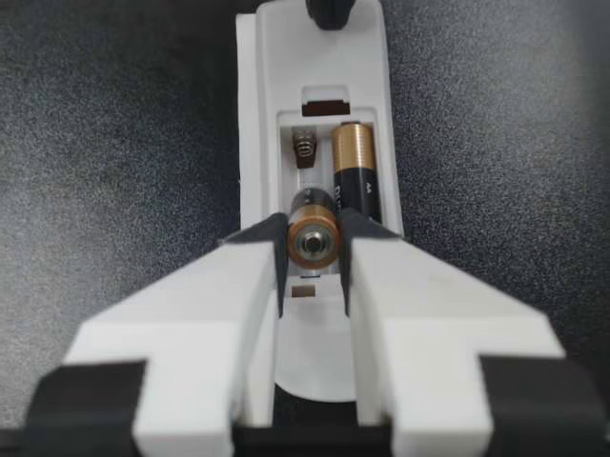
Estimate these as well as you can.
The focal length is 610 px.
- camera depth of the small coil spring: 20 cm
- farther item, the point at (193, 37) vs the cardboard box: no cardboard box in this image
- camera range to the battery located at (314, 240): 13 cm
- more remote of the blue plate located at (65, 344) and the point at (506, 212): no blue plate visible
